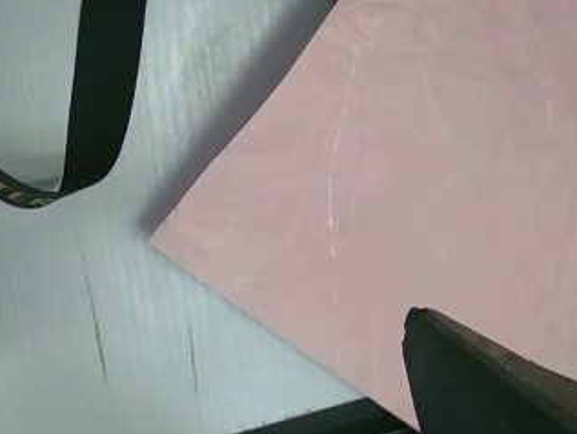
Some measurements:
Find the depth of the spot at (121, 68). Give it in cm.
26.5 centimeters, roughly.

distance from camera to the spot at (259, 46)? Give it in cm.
29.2 centimeters.

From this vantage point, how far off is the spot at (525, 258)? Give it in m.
About 0.367 meters from the camera.

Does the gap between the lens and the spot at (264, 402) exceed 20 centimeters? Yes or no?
yes

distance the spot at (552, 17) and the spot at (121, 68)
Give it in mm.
Best guess: 205 millimeters.

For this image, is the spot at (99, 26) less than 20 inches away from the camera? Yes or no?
yes

